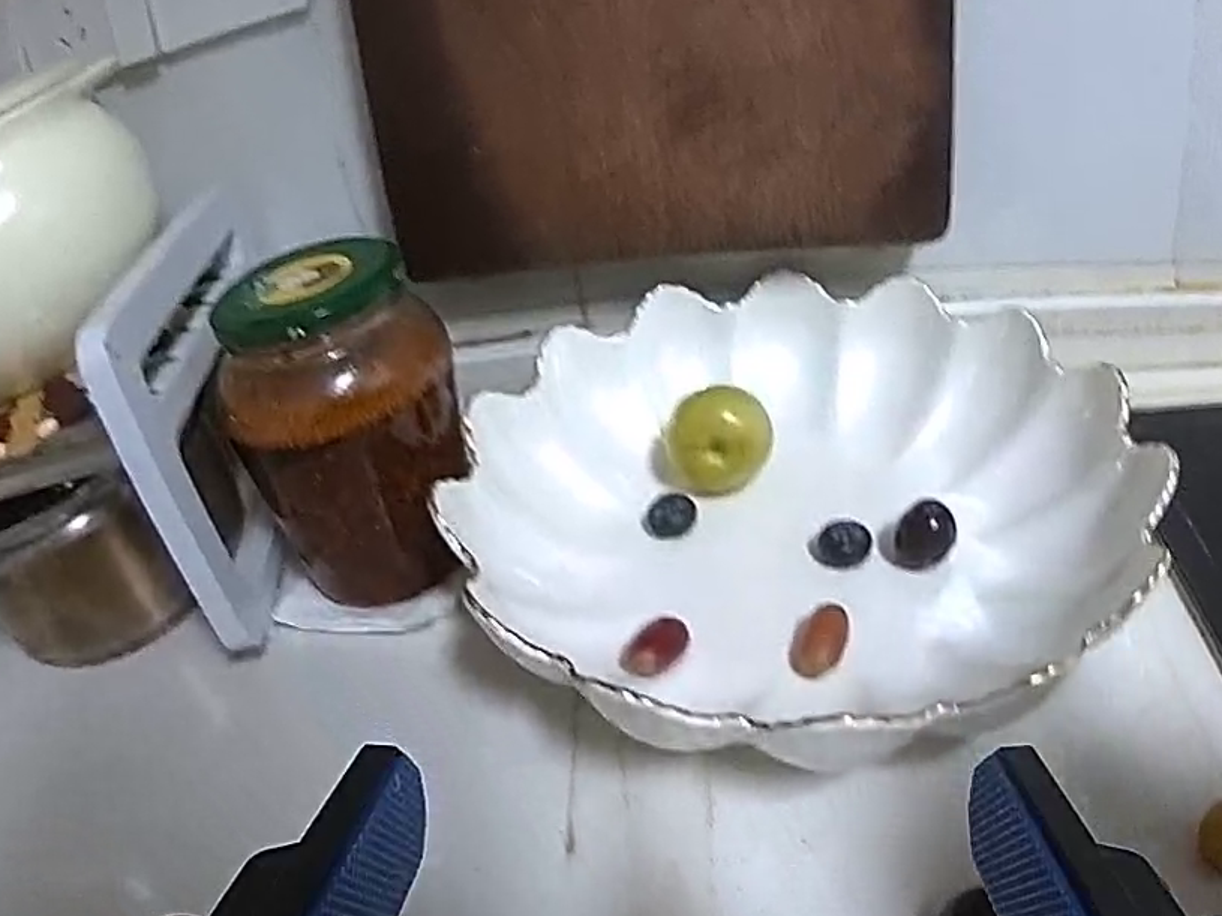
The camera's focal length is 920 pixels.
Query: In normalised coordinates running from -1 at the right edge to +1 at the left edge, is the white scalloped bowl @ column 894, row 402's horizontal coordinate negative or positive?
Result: Negative.
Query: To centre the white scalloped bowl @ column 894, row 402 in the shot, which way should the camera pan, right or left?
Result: Right.
